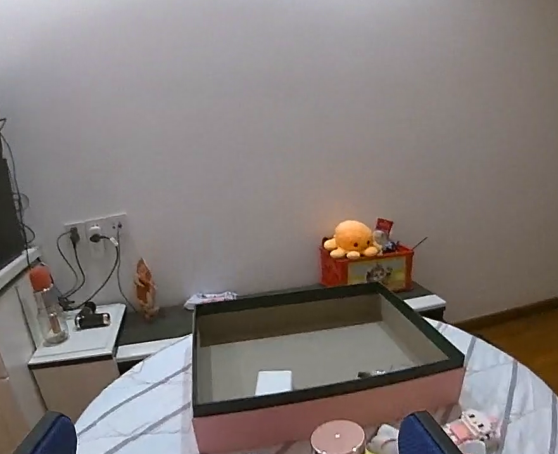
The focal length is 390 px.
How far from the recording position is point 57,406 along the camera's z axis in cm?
103.8

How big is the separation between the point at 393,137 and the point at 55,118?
132.5 cm

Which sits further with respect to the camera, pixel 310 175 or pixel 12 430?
pixel 310 175

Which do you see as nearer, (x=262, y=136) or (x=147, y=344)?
(x=147, y=344)

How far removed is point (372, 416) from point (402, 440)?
0.274 m

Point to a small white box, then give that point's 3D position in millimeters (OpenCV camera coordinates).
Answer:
(273,380), at (-4, 162, 393)

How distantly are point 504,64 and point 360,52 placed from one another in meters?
0.873

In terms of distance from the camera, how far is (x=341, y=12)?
1.437 m

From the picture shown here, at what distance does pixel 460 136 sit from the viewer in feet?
5.474

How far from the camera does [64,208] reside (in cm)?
130.4

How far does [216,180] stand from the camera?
1435 mm

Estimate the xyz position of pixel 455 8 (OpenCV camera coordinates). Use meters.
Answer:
(0.875, -1.102, 1.558)

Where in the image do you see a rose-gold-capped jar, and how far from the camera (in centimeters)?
(334, 446), 26.4 centimeters

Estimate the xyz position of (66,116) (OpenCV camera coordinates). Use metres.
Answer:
(-0.754, -0.440, 1.247)

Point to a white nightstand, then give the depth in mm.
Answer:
[78,340], 1121 mm

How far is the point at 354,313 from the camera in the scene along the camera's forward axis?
56.1 cm

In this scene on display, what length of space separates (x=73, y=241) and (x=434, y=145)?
1.550m

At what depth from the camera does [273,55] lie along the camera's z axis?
1.404m

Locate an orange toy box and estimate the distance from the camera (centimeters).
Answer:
(367, 267), 140.7 centimeters

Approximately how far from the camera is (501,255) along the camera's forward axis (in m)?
1.858

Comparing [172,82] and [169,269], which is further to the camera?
[169,269]
